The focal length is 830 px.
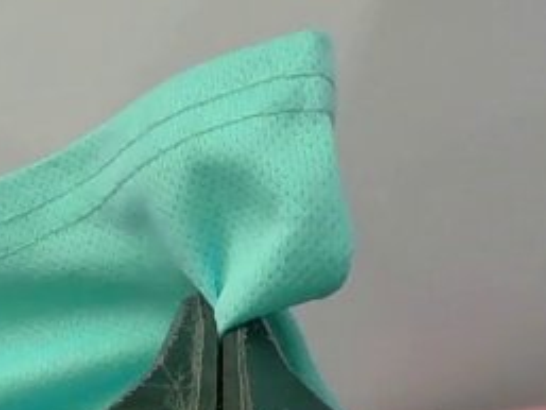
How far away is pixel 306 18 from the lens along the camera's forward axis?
2.737ft

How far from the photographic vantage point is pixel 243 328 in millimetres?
126

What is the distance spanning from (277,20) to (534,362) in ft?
1.527

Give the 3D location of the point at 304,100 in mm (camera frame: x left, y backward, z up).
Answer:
(-5, -137, 17)

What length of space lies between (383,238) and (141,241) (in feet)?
2.496

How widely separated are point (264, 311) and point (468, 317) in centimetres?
82.1

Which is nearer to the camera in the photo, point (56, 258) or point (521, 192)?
point (56, 258)

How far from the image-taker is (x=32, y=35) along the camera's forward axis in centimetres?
84.8

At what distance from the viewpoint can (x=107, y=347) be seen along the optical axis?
157 millimetres

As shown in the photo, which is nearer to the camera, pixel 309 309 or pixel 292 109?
pixel 292 109

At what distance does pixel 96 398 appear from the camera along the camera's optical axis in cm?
15.8

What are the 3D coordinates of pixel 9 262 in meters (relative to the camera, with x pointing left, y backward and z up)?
(0.052, -0.160, -0.011)

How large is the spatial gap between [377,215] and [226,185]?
760mm

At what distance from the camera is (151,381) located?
10.3 cm

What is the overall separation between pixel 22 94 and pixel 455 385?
57.1 cm

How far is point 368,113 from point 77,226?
0.724 meters

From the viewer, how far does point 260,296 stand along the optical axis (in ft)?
0.424

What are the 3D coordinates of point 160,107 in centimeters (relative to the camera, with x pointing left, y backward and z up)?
(2.0, -14.9, 1.8)

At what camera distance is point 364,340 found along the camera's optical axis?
93.0 cm

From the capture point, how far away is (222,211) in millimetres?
139
